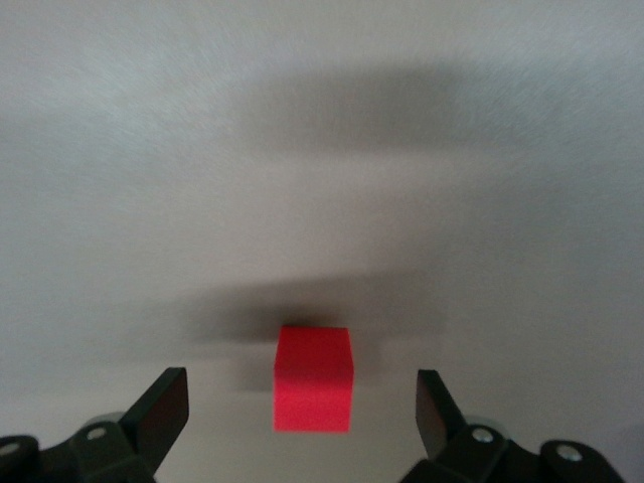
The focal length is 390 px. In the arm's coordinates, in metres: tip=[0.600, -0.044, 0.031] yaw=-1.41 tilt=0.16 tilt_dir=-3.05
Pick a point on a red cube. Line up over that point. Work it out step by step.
Red cube: pixel (314, 361)
Spot straight below the gripper: (300, 393)
Error right in the image ~ 0.006 m
Error up in the image ~ 0.012 m
Image right, in the arm's axes = (cos(yaw), sin(yaw)) = (cos(-1.41), sin(-1.41)) = (0.160, -0.987)
Image up, in the arm's axes = (-sin(yaw), cos(yaw)) = (0.987, 0.160)
Move = error right * image right + error up * image up = 0.006 * (0.160, -0.987) + 0.012 * (0.987, 0.160) = (0.013, -0.004) m
Goal = tip + move = (0.600, -0.044) + (0.013, -0.004) = (0.613, -0.048) m
Length of the move = sqrt(0.013**2 + (-0.004)**2) = 0.014 m
Already lined up (within 0.02 m)? 0.014 < 0.02, so yes
